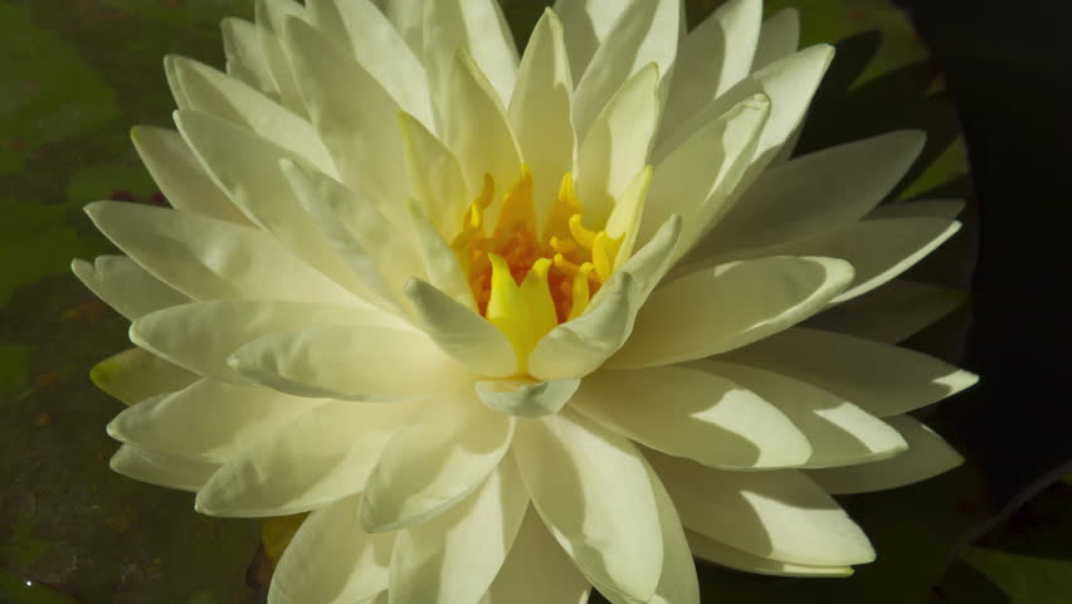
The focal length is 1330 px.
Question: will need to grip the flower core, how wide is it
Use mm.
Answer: 27 millimeters

